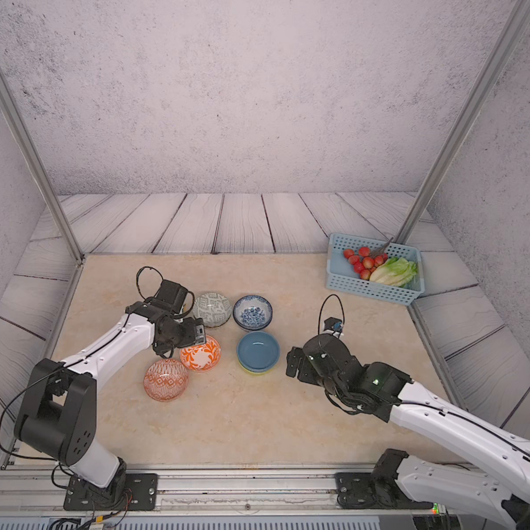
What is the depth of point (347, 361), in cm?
58.6
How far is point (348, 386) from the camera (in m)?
0.574
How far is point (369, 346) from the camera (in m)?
0.998
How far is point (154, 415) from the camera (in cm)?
86.1
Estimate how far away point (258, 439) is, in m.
0.826
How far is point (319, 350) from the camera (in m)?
0.587
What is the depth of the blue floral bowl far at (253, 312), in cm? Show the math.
Opposite edges: (233, 312), (273, 312)
Actual span ≈ 12.2 cm
Span in the image = 273 − 233 = 40 px
Focal length ≈ 330 px
Depth = focal length × actual span ÷ span in the image = 330 × 12.2 ÷ 40 = 100.6 cm
